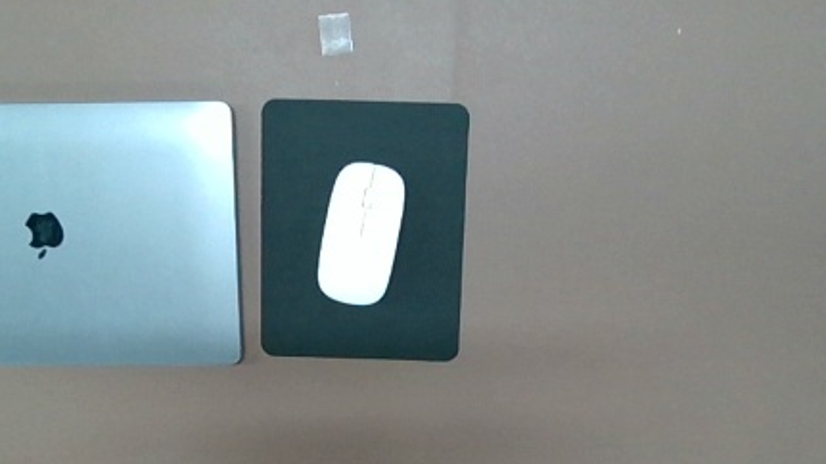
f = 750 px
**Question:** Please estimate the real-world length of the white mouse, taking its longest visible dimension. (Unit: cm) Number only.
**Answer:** 11.3

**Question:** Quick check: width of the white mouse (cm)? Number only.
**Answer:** 6.0

